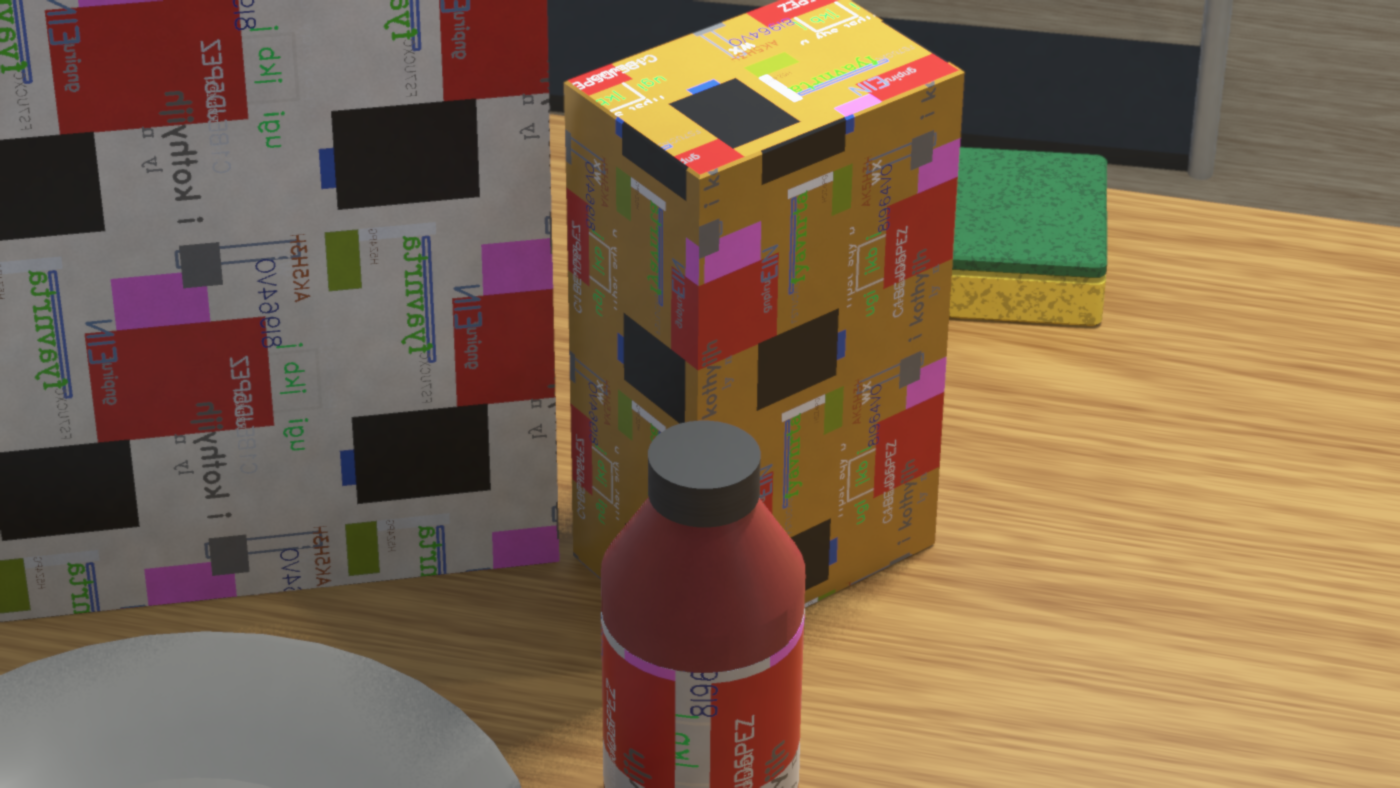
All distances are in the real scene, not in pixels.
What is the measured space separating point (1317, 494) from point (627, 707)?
0.936 ft

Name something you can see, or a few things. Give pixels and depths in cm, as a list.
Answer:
- bottle (702,624): 89.3 cm

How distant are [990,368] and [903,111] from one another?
8.14 inches

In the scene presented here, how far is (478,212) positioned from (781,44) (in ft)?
0.331

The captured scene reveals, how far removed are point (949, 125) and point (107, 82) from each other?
0.790 ft

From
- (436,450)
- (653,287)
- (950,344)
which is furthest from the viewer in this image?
(950,344)

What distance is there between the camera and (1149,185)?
9.028ft

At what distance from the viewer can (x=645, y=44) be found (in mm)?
2897

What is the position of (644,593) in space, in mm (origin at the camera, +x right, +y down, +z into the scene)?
(-15, 53, 897)

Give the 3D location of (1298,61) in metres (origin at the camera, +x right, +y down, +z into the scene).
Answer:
(0.520, -0.289, 2.915)

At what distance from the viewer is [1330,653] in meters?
1.028

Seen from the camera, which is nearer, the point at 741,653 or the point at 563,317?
the point at 741,653

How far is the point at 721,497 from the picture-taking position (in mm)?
883

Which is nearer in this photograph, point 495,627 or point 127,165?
point 127,165

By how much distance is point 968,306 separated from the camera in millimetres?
1166

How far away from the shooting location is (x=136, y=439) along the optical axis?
3.293 feet

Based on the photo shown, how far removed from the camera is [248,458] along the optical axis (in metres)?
1.015

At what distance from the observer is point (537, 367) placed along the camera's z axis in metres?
1.015
